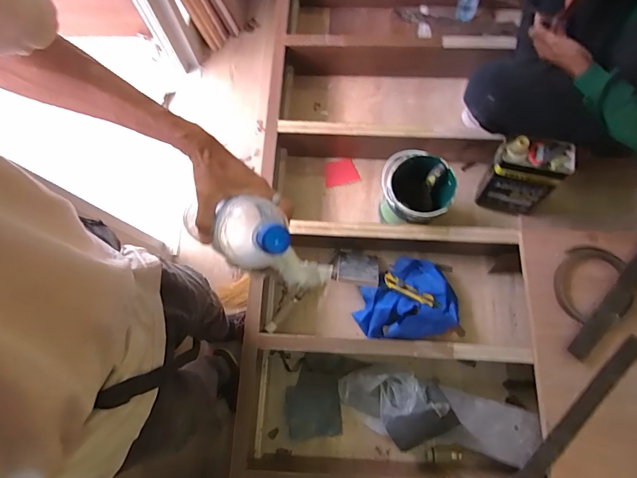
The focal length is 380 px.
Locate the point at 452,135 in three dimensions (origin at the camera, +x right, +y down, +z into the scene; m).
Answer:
(0.375, -0.289, 1.055)

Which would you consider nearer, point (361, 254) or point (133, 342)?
point (133, 342)

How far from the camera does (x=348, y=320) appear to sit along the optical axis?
1.09 m

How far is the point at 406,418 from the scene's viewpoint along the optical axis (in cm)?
85.2

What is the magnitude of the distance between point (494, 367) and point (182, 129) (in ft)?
3.31

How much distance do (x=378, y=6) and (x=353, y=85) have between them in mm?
337

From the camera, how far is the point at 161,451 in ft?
2.00

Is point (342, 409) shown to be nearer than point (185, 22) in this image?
Yes

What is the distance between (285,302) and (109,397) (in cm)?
69.2

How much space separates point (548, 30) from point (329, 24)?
2.687ft

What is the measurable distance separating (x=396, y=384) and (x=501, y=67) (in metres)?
0.80

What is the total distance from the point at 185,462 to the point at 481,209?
118.9 cm

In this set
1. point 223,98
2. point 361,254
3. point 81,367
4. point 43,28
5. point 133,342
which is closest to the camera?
point 43,28

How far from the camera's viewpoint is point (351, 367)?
1.03 m

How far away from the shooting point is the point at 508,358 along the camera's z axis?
88.5cm

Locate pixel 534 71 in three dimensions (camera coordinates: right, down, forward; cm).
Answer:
(48.2, -37.2, 84.3)

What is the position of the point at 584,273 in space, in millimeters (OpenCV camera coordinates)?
(640, 83, 911)

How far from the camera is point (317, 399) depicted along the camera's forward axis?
1015 millimetres

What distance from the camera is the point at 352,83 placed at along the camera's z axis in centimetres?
128.3

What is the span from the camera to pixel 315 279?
478 millimetres

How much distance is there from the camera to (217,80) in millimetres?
1563

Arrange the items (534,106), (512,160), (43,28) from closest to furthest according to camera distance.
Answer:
(43,28), (534,106), (512,160)

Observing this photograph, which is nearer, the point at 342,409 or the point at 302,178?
the point at 342,409
